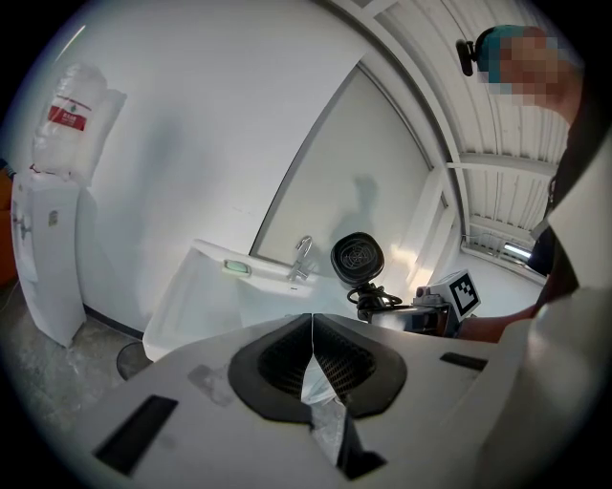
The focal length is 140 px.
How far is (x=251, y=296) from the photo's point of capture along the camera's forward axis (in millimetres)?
511

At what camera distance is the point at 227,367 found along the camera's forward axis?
43 mm

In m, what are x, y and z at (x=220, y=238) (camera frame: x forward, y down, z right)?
(0.594, -0.025, -0.393)

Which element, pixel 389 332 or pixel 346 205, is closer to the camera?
pixel 389 332

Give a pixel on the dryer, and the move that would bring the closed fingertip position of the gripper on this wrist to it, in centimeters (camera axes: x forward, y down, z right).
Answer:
[358,258], offset (8.5, -3.3, 6.3)

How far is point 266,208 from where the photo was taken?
0.647 m

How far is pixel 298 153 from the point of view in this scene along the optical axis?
75.0cm

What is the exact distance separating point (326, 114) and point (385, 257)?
57.33 inches

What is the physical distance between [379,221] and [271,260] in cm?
101.0

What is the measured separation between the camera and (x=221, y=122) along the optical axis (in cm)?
44.2

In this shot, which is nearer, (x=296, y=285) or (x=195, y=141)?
(x=195, y=141)

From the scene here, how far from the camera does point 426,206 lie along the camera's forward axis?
146.8 centimetres

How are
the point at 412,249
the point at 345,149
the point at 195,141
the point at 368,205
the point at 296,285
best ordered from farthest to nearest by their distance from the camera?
the point at 412,249 → the point at 368,205 → the point at 345,149 → the point at 296,285 → the point at 195,141

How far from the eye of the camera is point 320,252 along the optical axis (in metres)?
1.036

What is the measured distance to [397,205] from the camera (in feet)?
4.330

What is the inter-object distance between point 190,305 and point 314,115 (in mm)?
940

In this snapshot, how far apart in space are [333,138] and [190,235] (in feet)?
3.212

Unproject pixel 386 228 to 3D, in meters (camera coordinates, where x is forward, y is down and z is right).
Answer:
(1.338, -0.151, 0.795)
